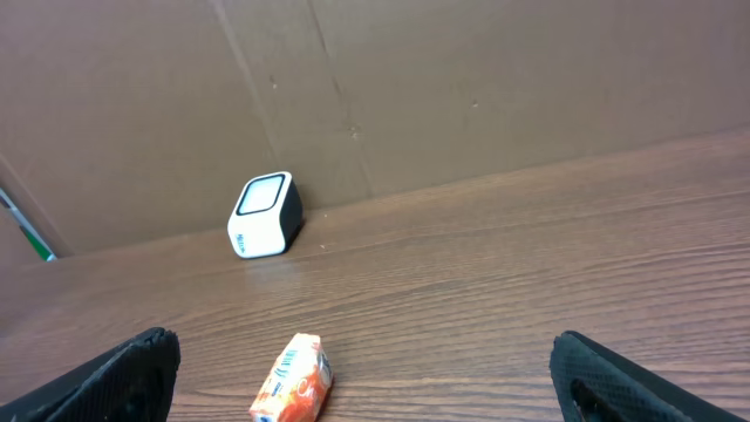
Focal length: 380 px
Ignoring sideways offset, the orange packet at column 295, row 387 is ahead of the fingertips along the approach axis by 127 millimeters.
The sideways and vertical offset from the gripper's axis to the orange packet at column 295, row 387 is 56 millimeters left and 164 millimeters down.
